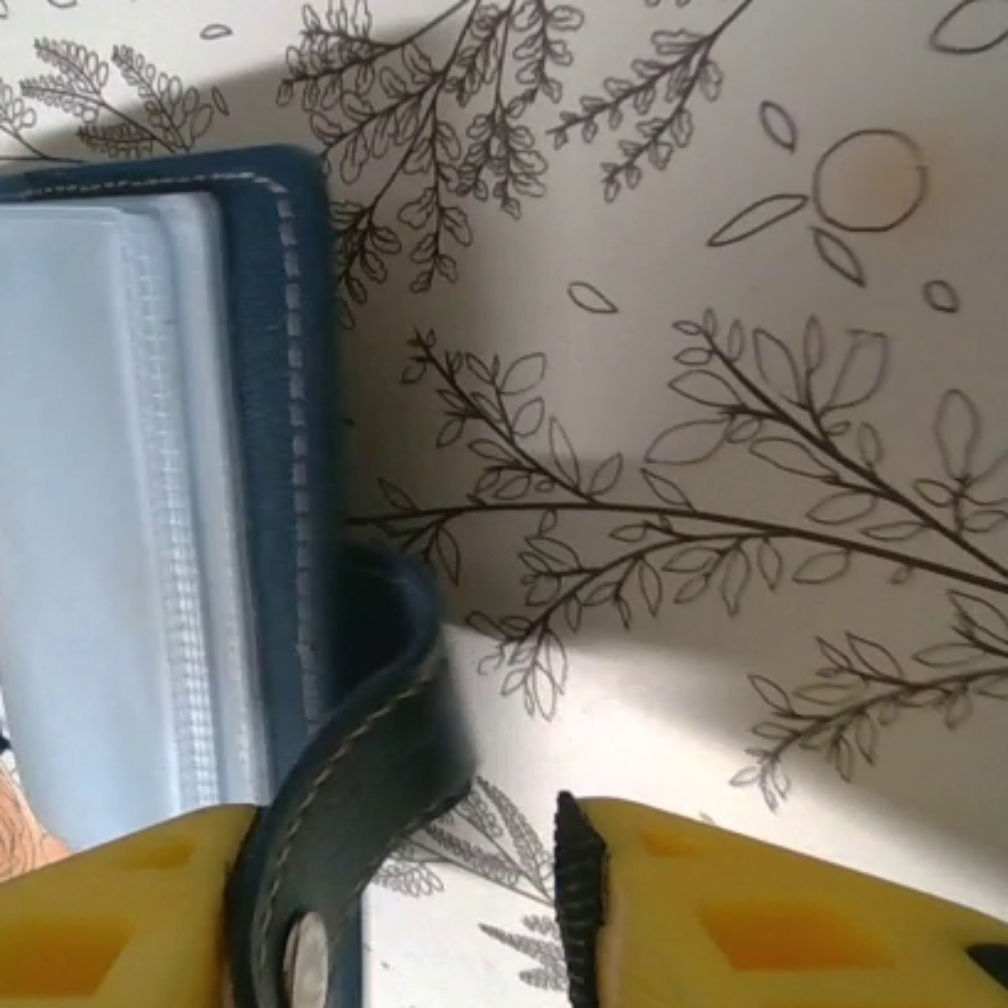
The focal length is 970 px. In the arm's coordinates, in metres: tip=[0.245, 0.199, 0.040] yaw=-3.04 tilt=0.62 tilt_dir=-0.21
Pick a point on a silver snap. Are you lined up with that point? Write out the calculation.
Silver snap: at (306, 959)
Spot straight below the gripper: (416, 844)
Error right in the picture ≈ -0.001 m
Error up in the picture ≈ -0.003 m
Picture right, in the arm's axes = (cos(yaw), sin(yaw)) = (cos(-3.04), sin(-3.04)) = (-0.995, -0.101)
Picture up, in the arm's axes = (-sin(yaw), cos(yaw)) = (0.101, -0.995)
Move = error right × picture right + error up × picture up = -0.001 × (-0.995, -0.101) + (-0.003) × (0.101, -0.995) = (0.001, 0.003) m
New position = tip + move = (0.245, 0.199) + (0.001, 0.003) = (0.246, 0.202) m
Length of the move = √(0.001² + 0.003²) = 0.003 m
Lined up (within 0.02 m)? 0.003 < 0.02, so yes
